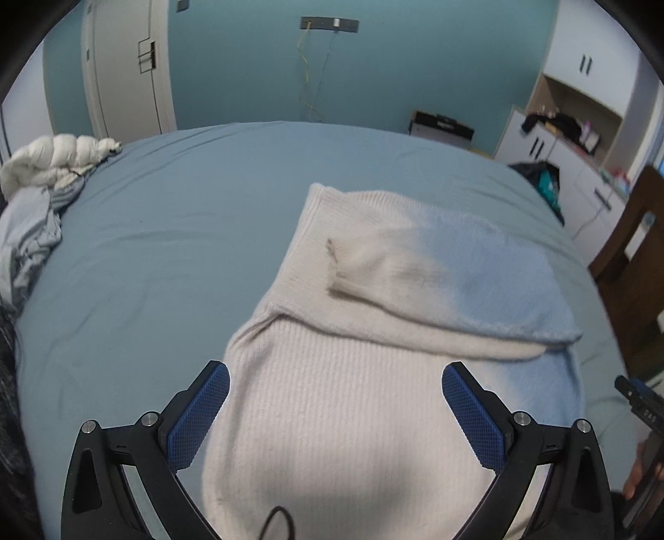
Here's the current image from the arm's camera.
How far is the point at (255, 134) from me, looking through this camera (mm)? That's 647 millimeters.
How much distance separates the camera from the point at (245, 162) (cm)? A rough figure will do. Close to 54 centimeters.
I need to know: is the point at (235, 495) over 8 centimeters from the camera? Yes
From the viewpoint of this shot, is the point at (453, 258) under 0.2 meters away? No
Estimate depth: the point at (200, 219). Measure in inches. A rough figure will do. That's 16 inches.
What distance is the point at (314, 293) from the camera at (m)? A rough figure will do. 0.32 meters, roughly.
